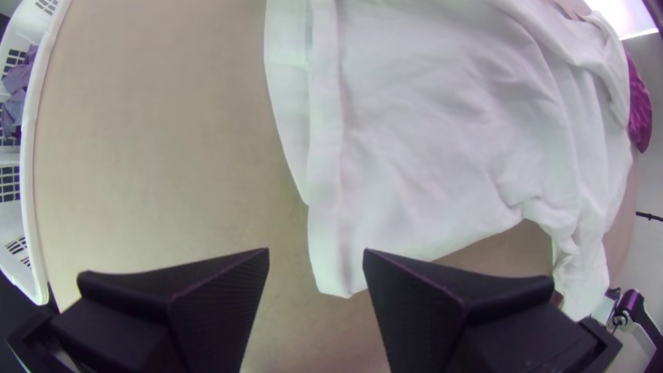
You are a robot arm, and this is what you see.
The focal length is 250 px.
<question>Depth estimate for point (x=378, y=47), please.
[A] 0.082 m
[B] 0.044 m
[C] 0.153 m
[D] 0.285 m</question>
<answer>C</answer>
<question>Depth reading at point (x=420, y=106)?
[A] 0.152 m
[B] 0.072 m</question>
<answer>A</answer>
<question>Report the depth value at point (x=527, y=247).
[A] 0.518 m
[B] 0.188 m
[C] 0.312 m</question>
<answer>B</answer>
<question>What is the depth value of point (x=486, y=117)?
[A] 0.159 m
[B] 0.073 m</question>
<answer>A</answer>
